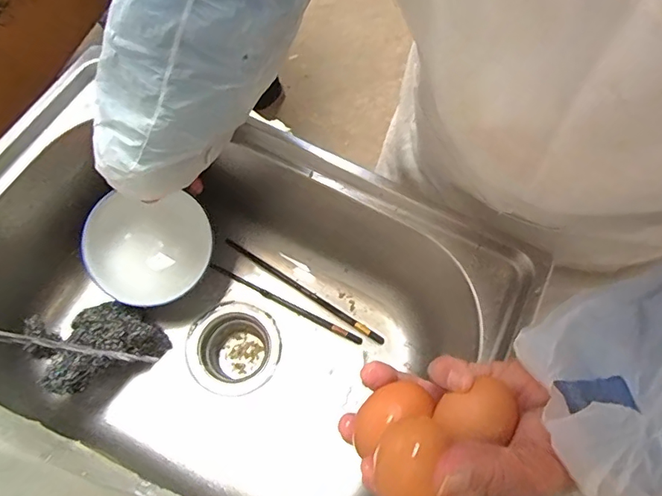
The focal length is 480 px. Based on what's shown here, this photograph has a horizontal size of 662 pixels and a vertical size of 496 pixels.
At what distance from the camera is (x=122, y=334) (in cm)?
51.5

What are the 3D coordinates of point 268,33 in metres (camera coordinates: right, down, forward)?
(-0.043, -0.148, 0.331)

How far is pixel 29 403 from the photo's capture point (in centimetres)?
50.8

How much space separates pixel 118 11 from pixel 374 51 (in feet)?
3.942

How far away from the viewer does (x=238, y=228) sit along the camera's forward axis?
0.630m

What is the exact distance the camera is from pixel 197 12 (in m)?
0.317

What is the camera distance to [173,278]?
0.578 metres

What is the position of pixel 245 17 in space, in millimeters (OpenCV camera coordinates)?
(-57, -153, 318)

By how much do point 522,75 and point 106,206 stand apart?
1.575ft

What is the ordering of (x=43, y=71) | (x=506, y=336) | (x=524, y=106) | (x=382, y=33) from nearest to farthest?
1. (x=524, y=106)
2. (x=506, y=336)
3. (x=43, y=71)
4. (x=382, y=33)

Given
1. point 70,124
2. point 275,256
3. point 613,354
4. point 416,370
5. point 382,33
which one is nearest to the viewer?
point 613,354

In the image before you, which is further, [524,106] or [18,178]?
[18,178]

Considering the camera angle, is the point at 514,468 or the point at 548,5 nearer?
the point at 548,5

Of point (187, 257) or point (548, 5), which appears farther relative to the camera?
point (187, 257)

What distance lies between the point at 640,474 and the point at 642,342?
0.201ft

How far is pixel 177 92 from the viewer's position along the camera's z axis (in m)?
0.364

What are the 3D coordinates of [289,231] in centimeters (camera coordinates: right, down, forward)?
(-5.5, -2.2, 63.8)

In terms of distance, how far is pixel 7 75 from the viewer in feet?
2.897

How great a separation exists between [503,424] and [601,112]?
16.0 centimetres

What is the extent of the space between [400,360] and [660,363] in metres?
0.365

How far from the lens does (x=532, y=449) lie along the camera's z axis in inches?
9.18

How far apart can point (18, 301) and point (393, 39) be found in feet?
4.201

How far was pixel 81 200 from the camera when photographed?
1.775 ft
